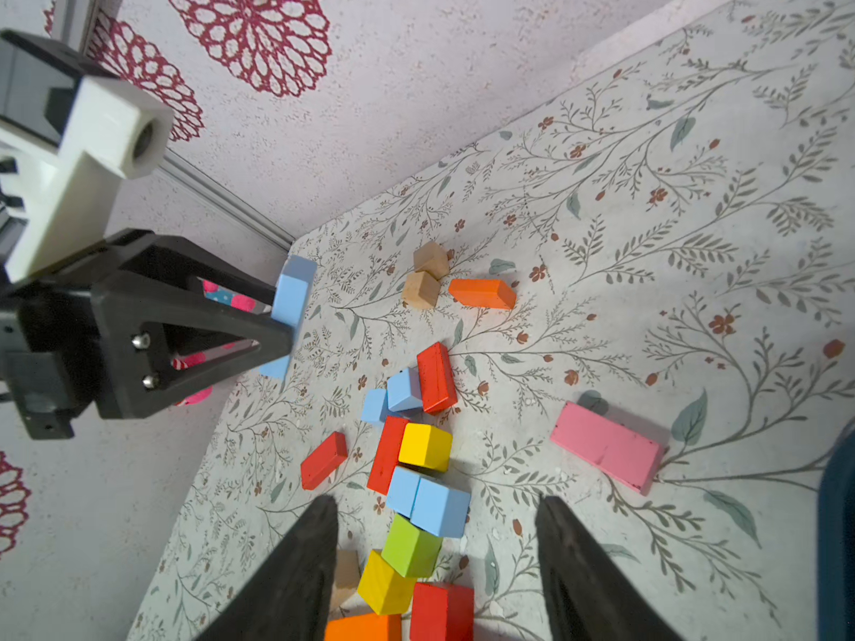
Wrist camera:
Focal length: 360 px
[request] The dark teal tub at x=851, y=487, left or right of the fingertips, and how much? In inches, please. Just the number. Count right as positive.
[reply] +5.6
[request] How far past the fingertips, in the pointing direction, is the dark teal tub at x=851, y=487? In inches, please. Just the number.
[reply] 0.9
